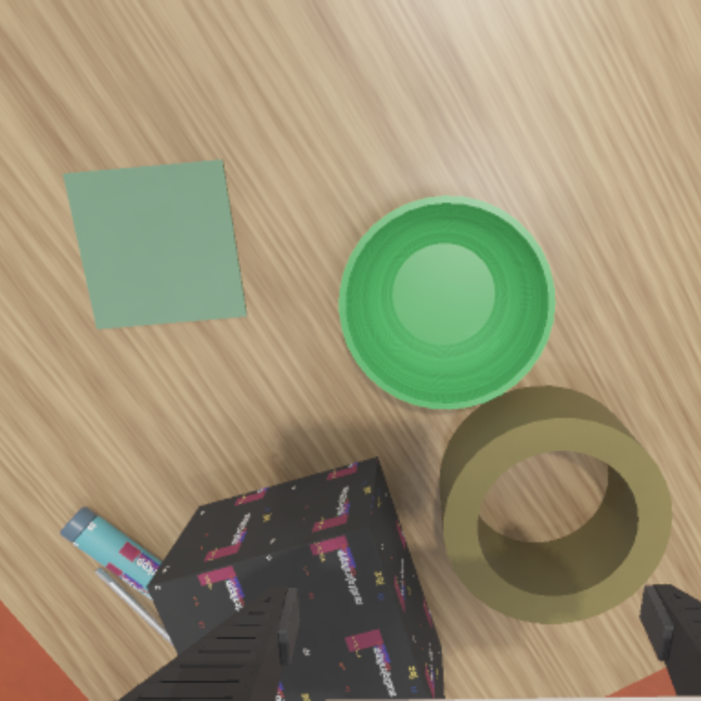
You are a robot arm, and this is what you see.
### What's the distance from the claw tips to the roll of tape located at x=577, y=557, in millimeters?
190

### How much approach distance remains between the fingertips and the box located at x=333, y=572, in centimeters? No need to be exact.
10

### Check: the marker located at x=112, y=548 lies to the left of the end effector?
yep

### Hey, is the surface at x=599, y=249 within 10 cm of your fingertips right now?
nope

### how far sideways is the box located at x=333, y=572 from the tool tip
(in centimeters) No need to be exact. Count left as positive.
+5

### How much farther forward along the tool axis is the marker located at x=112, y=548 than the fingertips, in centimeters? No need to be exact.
15

